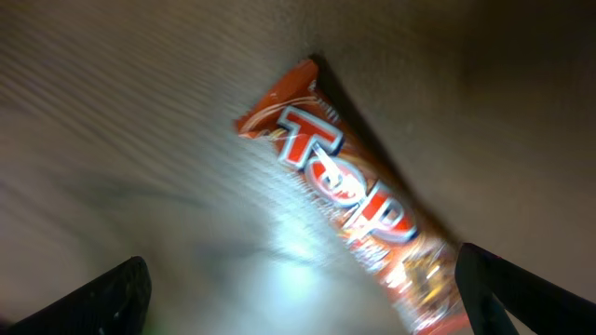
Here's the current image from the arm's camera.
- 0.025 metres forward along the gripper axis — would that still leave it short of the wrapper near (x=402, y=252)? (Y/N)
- Y
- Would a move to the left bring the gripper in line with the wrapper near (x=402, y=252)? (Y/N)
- N
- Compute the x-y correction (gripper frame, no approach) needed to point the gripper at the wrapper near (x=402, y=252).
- 0.058 metres to the right / 0.040 metres down
